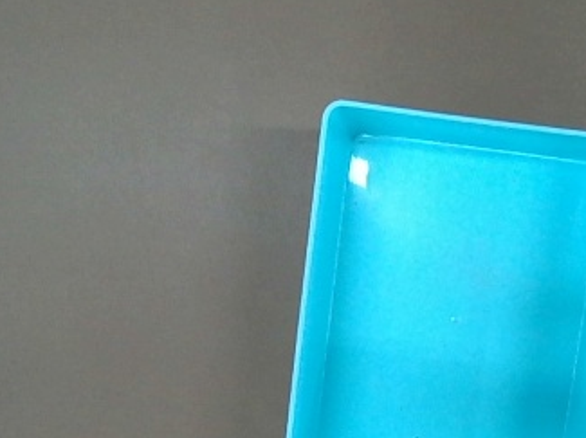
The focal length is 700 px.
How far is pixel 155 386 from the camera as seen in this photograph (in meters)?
0.639

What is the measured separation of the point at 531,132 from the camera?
19.83 inches

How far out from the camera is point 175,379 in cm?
63.6

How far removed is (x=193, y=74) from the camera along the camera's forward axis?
633 millimetres

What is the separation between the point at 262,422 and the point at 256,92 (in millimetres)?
289

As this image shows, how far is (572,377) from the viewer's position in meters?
0.574

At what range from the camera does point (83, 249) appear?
650mm

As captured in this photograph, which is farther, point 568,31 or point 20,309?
point 20,309

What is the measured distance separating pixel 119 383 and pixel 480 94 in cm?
40.7

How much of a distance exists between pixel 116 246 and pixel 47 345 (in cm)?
11.1

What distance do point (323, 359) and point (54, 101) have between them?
0.321m

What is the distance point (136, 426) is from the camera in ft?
2.108

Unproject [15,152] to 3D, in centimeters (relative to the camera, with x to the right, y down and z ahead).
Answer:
(-23.8, -5.5, 66.1)

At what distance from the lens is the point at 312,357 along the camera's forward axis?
1.841 ft

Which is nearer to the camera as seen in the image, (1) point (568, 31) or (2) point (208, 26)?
(1) point (568, 31)

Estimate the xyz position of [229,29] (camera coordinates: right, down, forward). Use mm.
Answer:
(-50, -158, 627)

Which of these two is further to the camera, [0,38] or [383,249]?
[0,38]

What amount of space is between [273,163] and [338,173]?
0.234 ft

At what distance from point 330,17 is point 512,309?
0.959 ft

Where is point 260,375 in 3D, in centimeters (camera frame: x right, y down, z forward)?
(-2.8, 14.0, 62.2)

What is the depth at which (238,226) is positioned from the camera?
626 mm
